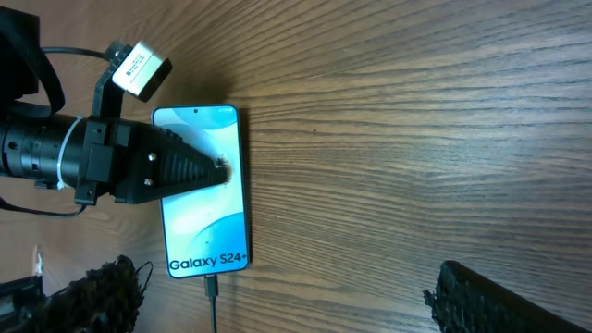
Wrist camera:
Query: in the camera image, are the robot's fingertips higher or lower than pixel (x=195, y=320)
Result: higher
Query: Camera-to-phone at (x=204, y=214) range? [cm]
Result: 27.9
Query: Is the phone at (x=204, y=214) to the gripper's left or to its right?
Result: left
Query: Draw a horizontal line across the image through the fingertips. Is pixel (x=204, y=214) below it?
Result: no
